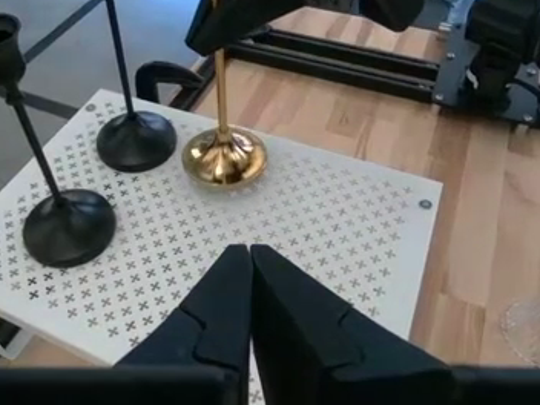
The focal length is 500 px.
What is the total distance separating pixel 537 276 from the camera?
558 mm

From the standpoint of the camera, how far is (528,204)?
624mm

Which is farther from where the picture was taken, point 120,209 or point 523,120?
point 523,120

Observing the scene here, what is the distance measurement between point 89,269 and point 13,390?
33.0 centimetres

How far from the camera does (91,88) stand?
2.134m

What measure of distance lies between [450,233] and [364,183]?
22.1cm

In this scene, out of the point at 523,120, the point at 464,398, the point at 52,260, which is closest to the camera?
the point at 464,398

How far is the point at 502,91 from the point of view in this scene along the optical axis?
0.690 m

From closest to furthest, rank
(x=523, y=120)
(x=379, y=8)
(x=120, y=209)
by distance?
1. (x=379, y=8)
2. (x=120, y=209)
3. (x=523, y=120)

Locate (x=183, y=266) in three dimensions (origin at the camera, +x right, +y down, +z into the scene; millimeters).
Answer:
(-63, 45, 352)

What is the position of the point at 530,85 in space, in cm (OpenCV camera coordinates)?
(33.6, -15.4, 68.8)

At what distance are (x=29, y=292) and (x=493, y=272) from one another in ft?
1.509

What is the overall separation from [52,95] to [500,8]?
1.944m

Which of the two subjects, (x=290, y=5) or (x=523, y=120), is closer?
(x=290, y=5)

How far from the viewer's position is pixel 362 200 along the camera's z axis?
402mm

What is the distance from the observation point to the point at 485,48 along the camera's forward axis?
65.8cm

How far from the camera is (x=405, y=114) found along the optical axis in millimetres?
716

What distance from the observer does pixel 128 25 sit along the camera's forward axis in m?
2.537

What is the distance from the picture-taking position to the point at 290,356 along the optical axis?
0.074 meters

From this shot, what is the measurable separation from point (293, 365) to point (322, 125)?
63.4 cm

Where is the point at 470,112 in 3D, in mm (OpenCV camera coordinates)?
(275, -126, 726)

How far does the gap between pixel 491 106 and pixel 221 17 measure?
512mm

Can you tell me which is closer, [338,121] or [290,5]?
[290,5]
